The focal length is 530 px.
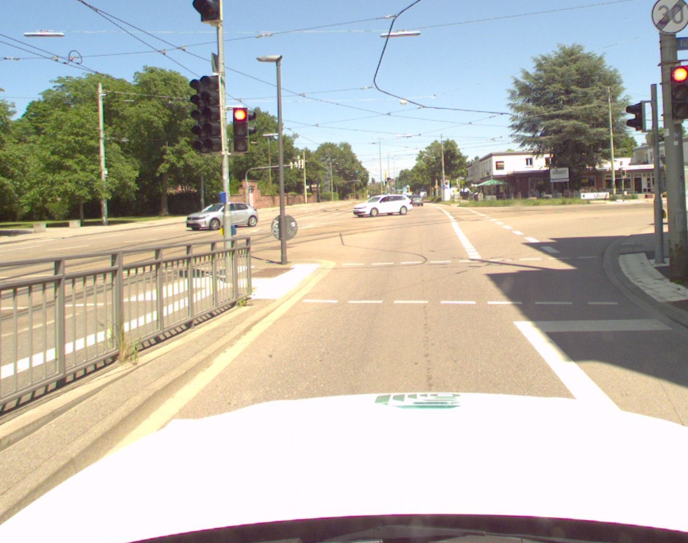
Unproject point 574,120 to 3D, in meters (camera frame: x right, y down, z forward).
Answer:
(24.67, -15.67, 51.86)

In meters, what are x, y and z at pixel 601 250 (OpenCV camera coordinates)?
(6.30, -0.46, 12.21)

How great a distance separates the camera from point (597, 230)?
1778 cm

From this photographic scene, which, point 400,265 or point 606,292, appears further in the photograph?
point 400,265

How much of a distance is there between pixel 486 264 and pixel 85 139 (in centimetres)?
3677

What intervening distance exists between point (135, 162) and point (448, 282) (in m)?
45.4

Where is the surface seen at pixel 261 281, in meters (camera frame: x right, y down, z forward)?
(-1.41, 0.15, 9.94)

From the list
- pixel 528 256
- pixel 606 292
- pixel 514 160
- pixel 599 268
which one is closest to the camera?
pixel 606 292

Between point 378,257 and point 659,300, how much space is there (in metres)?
7.15

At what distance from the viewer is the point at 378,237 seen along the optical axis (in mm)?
18772

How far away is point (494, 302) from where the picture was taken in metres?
7.27

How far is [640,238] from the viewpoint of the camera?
1412 centimetres

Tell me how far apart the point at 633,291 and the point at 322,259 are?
24.1ft

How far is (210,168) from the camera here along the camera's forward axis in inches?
2034

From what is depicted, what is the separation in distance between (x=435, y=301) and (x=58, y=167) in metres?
39.8

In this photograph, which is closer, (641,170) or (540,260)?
(540,260)

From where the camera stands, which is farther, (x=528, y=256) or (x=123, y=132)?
(x=123, y=132)

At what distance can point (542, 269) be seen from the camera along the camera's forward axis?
10.1m

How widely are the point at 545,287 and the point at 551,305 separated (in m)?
1.41

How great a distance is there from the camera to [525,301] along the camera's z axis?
731 centimetres

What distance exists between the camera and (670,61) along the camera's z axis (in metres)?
7.26

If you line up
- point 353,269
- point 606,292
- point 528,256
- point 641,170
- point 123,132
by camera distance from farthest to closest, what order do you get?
1. point 641,170
2. point 123,132
3. point 528,256
4. point 353,269
5. point 606,292

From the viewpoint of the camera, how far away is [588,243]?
45.7 feet
